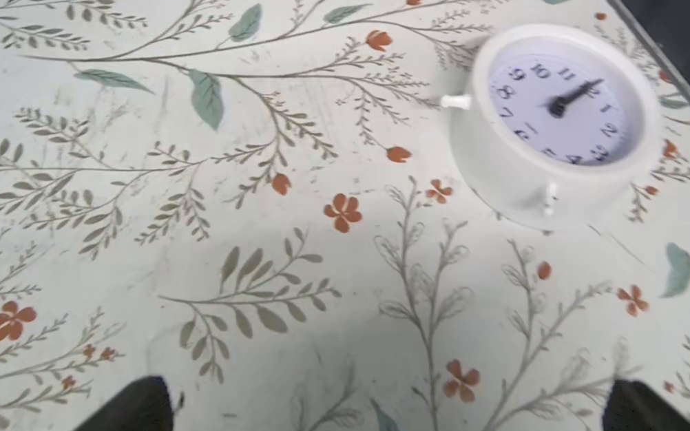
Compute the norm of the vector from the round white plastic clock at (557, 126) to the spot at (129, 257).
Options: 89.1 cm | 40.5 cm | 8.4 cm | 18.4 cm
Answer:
18.4 cm
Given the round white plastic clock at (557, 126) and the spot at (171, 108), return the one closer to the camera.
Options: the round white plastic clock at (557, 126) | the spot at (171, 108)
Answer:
the round white plastic clock at (557, 126)
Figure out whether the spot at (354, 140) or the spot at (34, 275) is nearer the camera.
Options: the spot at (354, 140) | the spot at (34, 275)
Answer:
the spot at (34, 275)
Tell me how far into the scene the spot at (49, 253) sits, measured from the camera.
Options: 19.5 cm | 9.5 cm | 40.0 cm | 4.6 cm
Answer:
19.5 cm
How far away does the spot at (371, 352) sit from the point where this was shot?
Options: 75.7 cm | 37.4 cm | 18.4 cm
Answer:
18.4 cm
